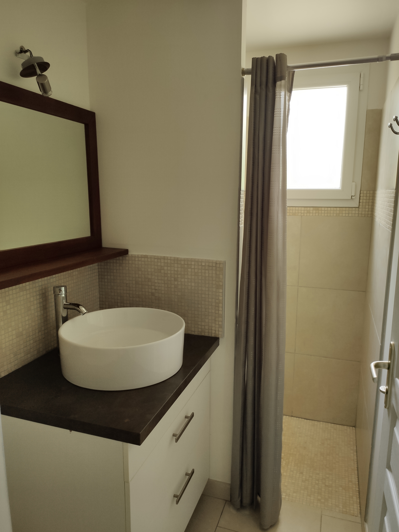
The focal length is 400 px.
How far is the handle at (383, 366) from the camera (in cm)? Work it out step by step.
Edges: (392, 341), (385, 408)
Actual size ≈ 19.9 cm
Size in the image = √((392 − 385)² + (408 − 341)²) = 67 px
Depth = focal length × actual size / size in the image = 400 × 19.9 / 67 = 118.8 cm
